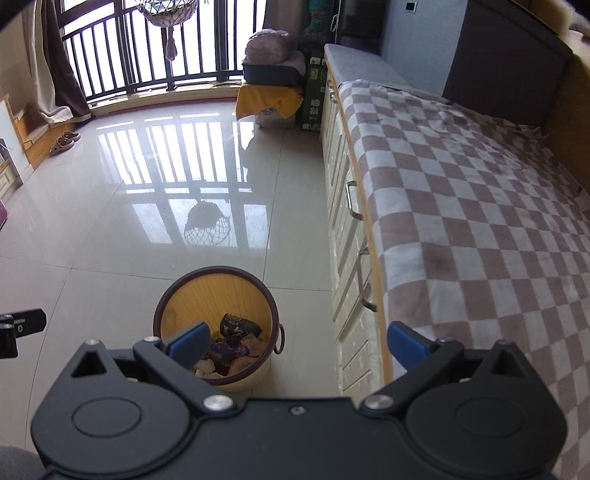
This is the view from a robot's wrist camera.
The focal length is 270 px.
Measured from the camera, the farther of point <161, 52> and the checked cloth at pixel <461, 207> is point <161, 52>.
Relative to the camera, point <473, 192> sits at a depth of 31.5 cm.
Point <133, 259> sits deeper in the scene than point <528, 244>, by 59.8 cm.
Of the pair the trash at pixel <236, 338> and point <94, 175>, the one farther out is point <94, 175>.
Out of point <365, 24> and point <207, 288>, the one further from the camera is point <365, 24>.
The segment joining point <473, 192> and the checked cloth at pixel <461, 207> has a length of 5.6 cm.
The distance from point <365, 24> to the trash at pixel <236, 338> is 134.6 cm.
